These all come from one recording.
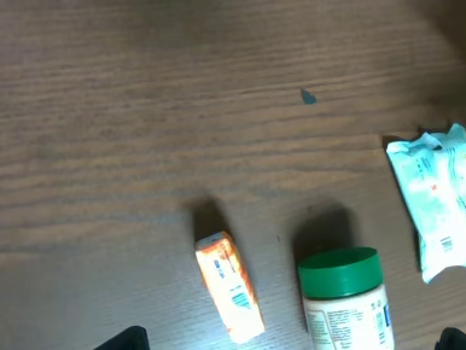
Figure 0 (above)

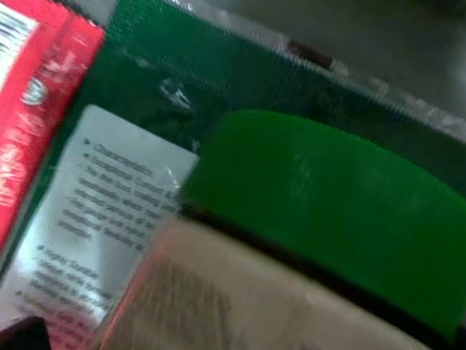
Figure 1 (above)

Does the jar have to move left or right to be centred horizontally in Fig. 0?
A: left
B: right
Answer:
A: left
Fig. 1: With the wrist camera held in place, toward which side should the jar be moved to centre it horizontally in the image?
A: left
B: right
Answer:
A: left
